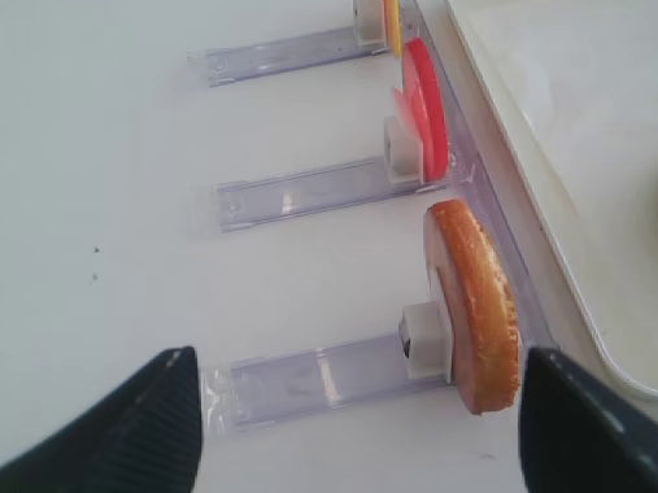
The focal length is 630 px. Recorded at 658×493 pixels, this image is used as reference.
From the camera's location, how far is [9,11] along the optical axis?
0.52 m

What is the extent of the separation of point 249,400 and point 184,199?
0.14m

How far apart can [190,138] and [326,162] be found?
0.10m

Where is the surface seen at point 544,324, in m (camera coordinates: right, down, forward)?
(0.107, 0.039, 0.315)

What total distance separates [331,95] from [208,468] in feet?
0.81

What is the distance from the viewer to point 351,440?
0.30 metres

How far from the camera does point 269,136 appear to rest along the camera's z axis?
1.360ft

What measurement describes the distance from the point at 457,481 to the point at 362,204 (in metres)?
0.16

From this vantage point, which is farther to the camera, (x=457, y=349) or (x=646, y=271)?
(x=646, y=271)

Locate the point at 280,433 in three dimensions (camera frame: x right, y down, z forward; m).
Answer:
(-0.023, 0.090, 0.312)

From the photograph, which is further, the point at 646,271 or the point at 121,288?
the point at 121,288

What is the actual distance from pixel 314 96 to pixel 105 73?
15.9cm

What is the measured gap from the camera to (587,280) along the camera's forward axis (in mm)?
324

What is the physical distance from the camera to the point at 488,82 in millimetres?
406

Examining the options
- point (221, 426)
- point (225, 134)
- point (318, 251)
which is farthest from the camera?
point (225, 134)

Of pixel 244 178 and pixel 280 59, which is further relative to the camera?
pixel 280 59

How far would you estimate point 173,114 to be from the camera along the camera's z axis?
0.44m

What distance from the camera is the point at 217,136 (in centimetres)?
42.1

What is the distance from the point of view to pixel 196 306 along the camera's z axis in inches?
13.99

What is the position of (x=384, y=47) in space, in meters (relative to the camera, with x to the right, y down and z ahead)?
(0.039, -0.140, 0.442)

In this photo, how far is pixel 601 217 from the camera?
34.4cm

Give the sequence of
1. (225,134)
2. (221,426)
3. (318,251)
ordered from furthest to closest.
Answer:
(225,134), (318,251), (221,426)

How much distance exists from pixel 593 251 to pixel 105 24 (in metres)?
0.40
